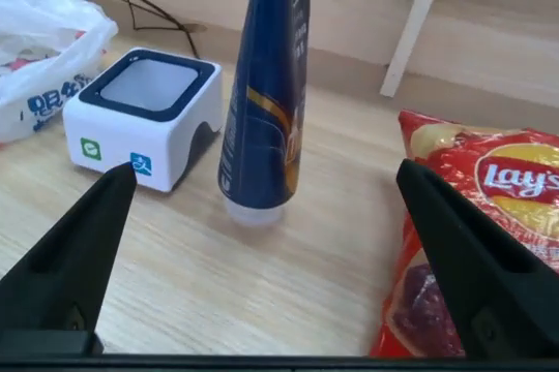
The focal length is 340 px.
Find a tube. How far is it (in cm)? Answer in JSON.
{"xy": [266, 114], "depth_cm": 18.6}
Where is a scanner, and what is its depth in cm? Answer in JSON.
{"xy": [144, 117], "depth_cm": 25.4}
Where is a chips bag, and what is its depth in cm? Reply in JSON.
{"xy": [525, 215], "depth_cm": 18.5}
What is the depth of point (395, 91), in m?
0.441
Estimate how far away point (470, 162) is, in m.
0.217
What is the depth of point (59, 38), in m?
0.443
